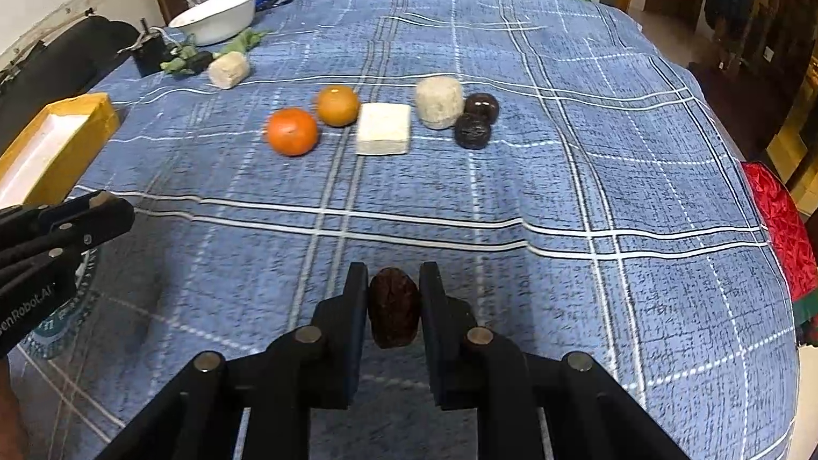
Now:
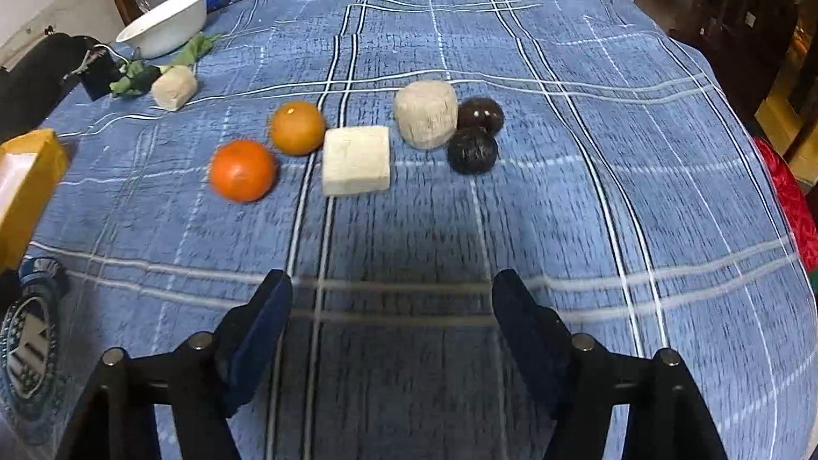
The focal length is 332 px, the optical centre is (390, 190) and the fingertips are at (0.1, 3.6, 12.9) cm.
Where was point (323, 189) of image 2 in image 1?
[355, 150]
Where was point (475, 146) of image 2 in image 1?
[474, 125]
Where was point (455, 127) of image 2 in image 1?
[461, 113]
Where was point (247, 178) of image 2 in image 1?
[296, 135]
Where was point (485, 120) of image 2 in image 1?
[484, 109]
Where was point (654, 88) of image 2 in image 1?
[639, 98]
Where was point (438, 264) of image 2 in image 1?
[439, 206]
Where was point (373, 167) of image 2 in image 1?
[396, 133]
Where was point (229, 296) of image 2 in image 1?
[271, 221]
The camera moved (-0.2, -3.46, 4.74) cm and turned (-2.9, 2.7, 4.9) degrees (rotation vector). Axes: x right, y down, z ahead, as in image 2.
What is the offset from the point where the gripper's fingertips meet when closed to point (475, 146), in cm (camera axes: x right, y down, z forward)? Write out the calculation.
Match in image 1: (474, 125)
Lens distortion: small
With the camera's turn undone = (474, 125) rotated by (2.9, -2.7, -4.9) degrees = (452, 102)
Shift in y = 102 - 146 = -44 px
Pixels from centre = 102 - 190 = -88 px
Depth = (focal length × move down - pixels from centre × move ahead) / shift = (332 × (-3.46) - (-88) × 4.74) / (-44) = (-1148.72 - (-417.12)) / (-44) = -731.6 / (-44) = 16.6 cm
Right of the camera ≈ 4.4 cm
Down from the camera ≈ -2.3 cm
Offset = (right, down, depth) - fingertips = (4.4, -2.3, 16.6) - (0.1, 3.6, 12.9) = (4.3, -5.9, 3.7) cm
Between the fingers? no
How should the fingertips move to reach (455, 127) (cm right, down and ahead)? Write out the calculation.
Match in image 1: (461, 113)
Lens distortion: too large to triangulate
Depth by eye ≈ 17.4 cm
Right of the camera = (x - centre x) × depth / focal length = (455 - 390) × 17.4 / 332 = 3.4 cm
Down from the camera = (y - centre y) × depth / focal length = (127 - 190) × 17.4 / 332 = -3.3 cm
Offset = (right, down, depth) - fingertips = (3.4, -3.3, 17.4) - (0.1, 3.6, 12.9) = (3.3, -6.9, 4.5) cm
Between the fingers? no
